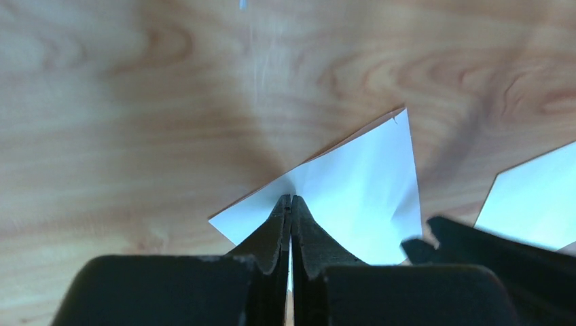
[request] Checking: how far is the surface at (20, 170) from my camera right now?
(a) 15.0 cm
(b) 9.6 cm
[reply] b
[request] Camera distance of the surface at (399, 257)?
(a) 23.2 cm
(b) 5.4 cm
(c) 11.3 cm
[reply] a
[request] Could you tell me how far apart the surface at (22, 281) and the surface at (477, 207) really are?
(a) 17.0 cm
(b) 5.8 cm
(c) 10.0 cm
(d) 29.1 cm
[reply] d
[request] camera-to-surface at (22, 281) minus camera-to-surface at (193, 24)?
(a) 13.9 cm
(b) 7.1 cm
(c) 3.6 cm
[reply] c
[request] The surface at (399, 257) from the surface at (20, 170), distance?
(a) 14.8 cm
(b) 9.4 cm
(c) 6.0 cm
(d) 23.3 cm
[reply] d
[request] What distance separates the surface at (56, 115) from the camera?
(a) 4.7 cm
(b) 9.0 cm
(c) 2.5 cm
(d) 1.3 cm
[reply] b
[request] How far into the scene is the surface at (477, 207), counting from the camera?
(a) 66.3 cm
(b) 39.8 cm
(c) 23.9 cm
[reply] c
